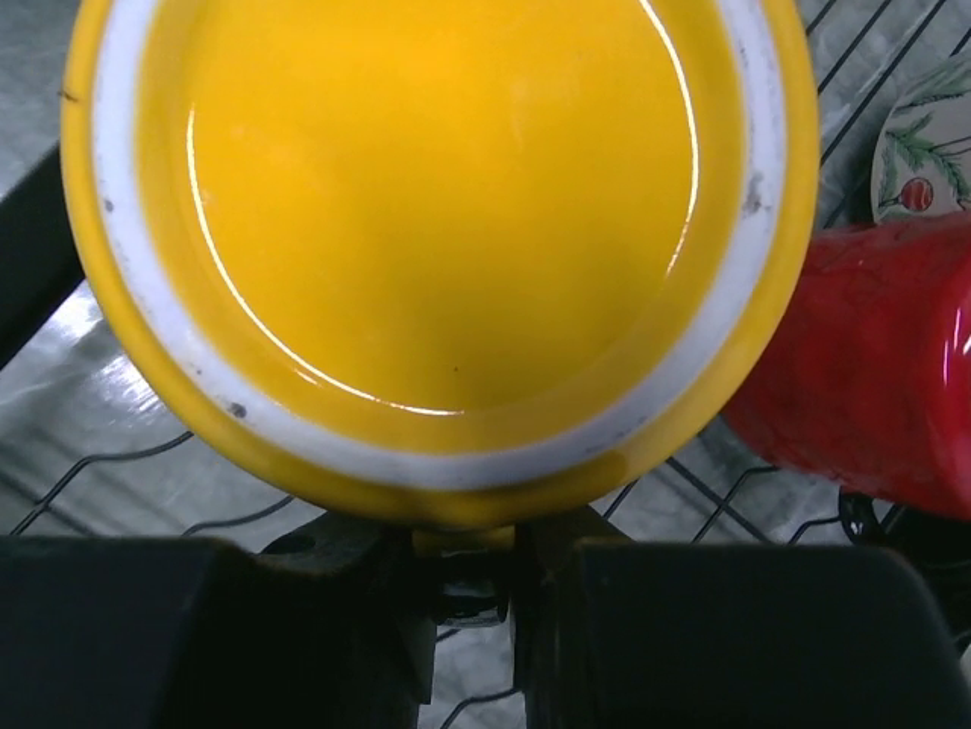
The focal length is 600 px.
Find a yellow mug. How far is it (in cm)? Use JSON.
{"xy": [446, 258], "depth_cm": 7.4}
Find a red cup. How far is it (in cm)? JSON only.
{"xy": [854, 398], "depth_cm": 15.7}
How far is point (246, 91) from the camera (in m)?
0.070
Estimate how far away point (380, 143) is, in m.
0.073
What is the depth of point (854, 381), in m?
0.156
